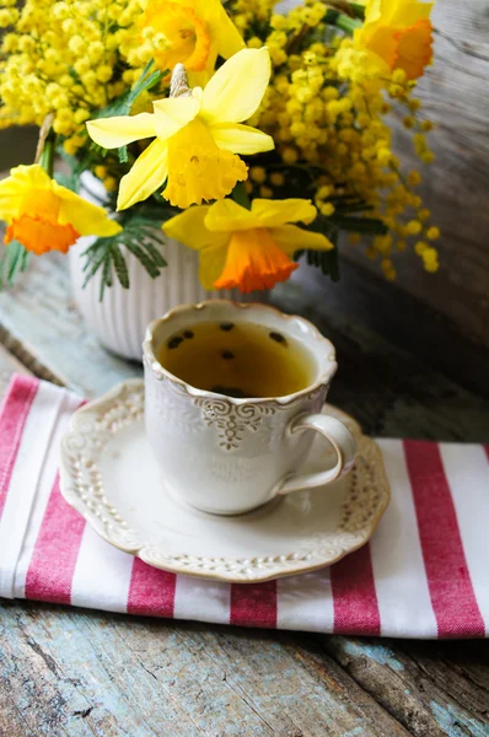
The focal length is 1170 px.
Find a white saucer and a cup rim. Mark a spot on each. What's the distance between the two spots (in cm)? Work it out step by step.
White saucer: at (203, 537), depth ≈ 55.4 cm
Cup rim: at (241, 401), depth ≈ 51.7 cm
Difference across the image ≈ 6.8 cm
Depth difference = 55.4 - 51.7 = 3.7 cm
Total distance = √(difference across the image² + depth difference²) = √(6.8² + 3.7²) = 7.7 cm
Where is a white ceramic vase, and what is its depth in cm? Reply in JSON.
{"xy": [143, 289], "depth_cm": 63.8}
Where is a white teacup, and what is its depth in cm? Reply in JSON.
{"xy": [236, 428], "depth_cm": 52.3}
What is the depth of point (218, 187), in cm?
49.7
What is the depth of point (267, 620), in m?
0.526
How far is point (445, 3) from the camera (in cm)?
64.2
